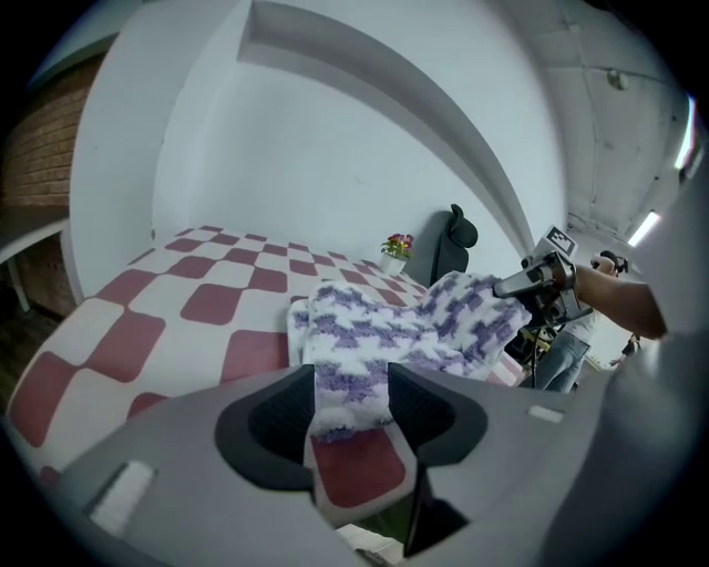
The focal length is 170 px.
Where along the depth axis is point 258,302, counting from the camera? 8.2 inches
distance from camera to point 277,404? 2.2 inches
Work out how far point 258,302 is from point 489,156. 45.4 inches
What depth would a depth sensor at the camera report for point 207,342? 4.9 inches
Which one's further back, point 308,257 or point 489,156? point 489,156
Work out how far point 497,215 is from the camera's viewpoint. 38.2 inches
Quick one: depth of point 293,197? 18.1 inches
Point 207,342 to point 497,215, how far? 62.3 inches
